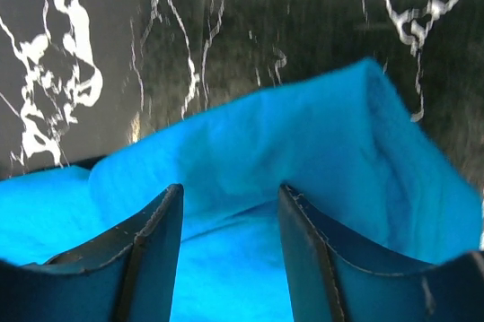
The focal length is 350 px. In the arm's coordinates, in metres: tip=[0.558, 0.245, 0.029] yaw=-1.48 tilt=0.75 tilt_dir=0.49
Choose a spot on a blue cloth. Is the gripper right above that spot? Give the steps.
Blue cloth: at (334, 134)
Where the gripper would land: (231, 190)
Offset right in the picture ≈ 0.042 m
Offset up in the picture ≈ 0.026 m
Picture right, in the arm's axes = (cos(yaw), sin(yaw)) = (cos(-1.48), sin(-1.48)) = (0.091, -0.996)
Picture up, in the arm's axes = (-sin(yaw), cos(yaw)) = (0.996, 0.091)
Move = offset right · picture right + offset up · picture up = 0.042 · (0.091, -0.996) + 0.026 · (0.996, 0.091) = (0.030, -0.039) m
Target = tip + move = (0.558, 0.245) + (0.030, -0.039) = (0.588, 0.206) m
Length of the move = √(0.030² + (-0.039)²) = 0.049 m
Lined up (within 0.02 m)? 0.049 ≥ 0.02, so no
